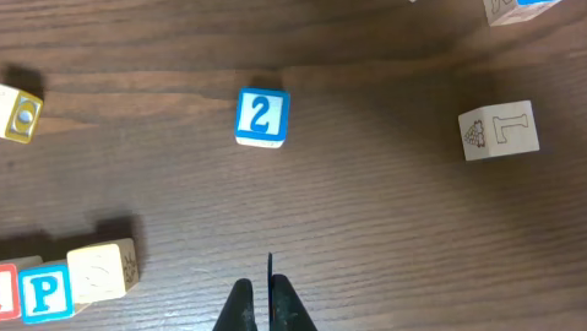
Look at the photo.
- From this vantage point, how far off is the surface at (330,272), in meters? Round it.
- That's 0.26 m.
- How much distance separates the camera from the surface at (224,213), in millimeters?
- I'd say 254 mm.
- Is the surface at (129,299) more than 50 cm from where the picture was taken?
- No
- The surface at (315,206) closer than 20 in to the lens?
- Yes
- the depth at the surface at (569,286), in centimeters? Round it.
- About 28 cm from the camera.
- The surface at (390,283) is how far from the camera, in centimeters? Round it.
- It's about 26 cm away.
